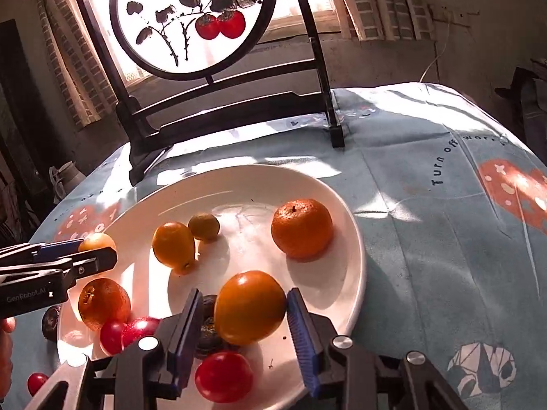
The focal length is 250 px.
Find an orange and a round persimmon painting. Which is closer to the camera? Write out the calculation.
Orange: pixel (250, 307), depth ≈ 10.7 cm
Round persimmon painting: pixel (189, 18), depth ≈ 26.8 cm
Comparison: 10.7 < 26.8
Closer: orange
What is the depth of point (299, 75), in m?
0.80
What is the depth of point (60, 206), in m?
0.46
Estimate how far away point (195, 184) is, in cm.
27.5
